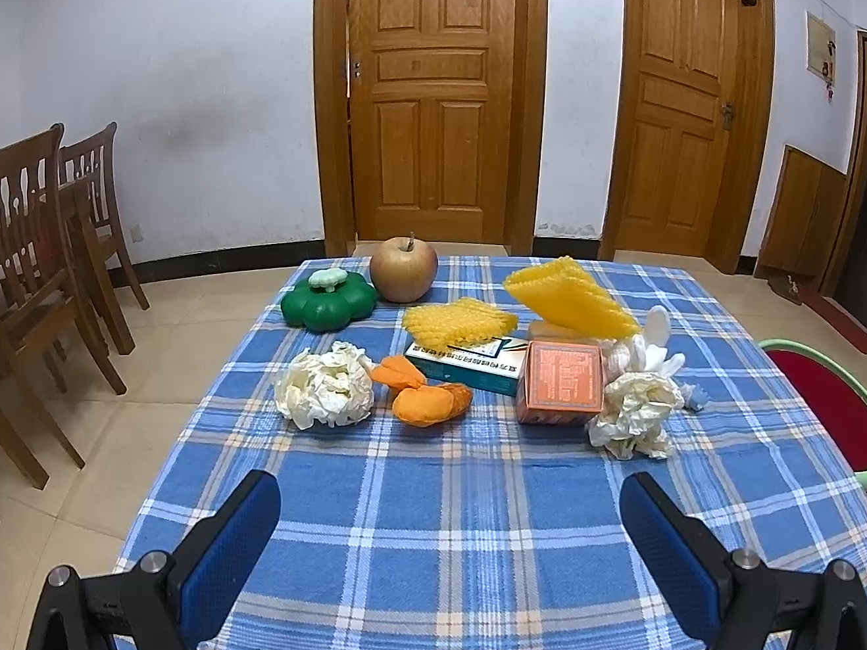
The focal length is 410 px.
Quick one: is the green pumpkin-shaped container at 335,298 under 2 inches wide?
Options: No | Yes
No
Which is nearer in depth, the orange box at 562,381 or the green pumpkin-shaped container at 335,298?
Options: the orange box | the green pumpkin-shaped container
the orange box
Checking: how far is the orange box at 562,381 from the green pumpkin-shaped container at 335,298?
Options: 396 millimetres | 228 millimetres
228 millimetres
